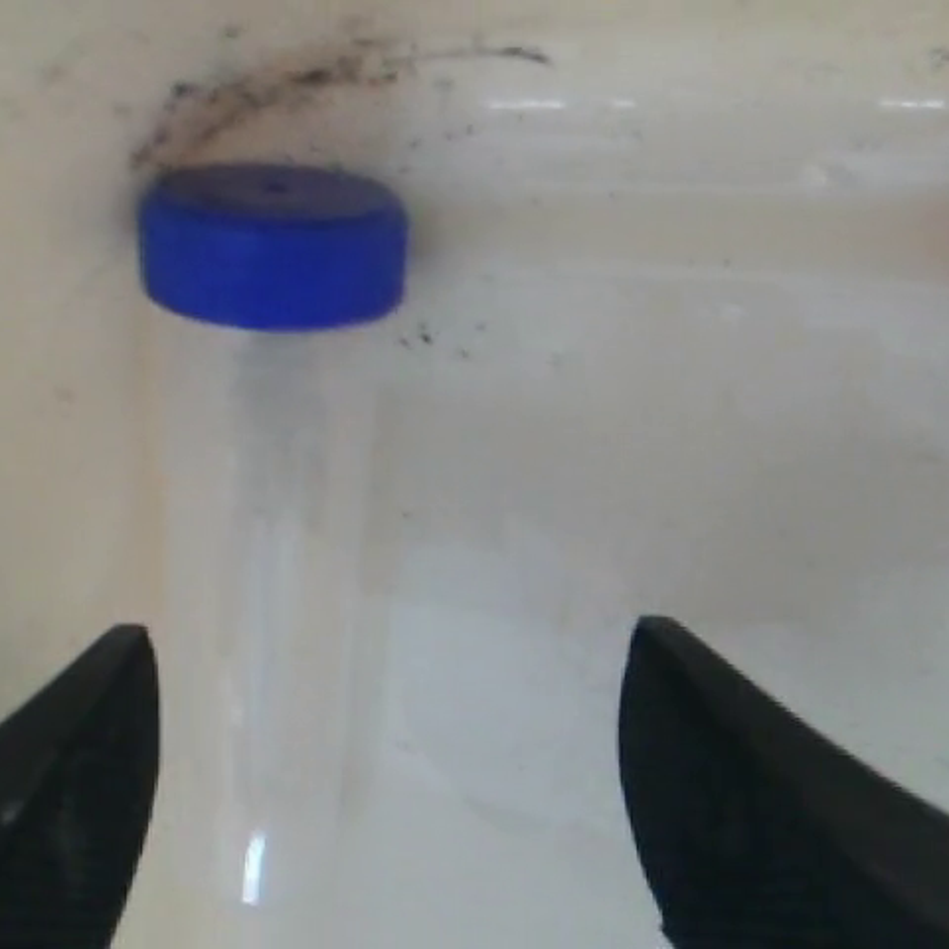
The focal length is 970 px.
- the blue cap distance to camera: 11.0 cm
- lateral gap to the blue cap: left 1.3 cm
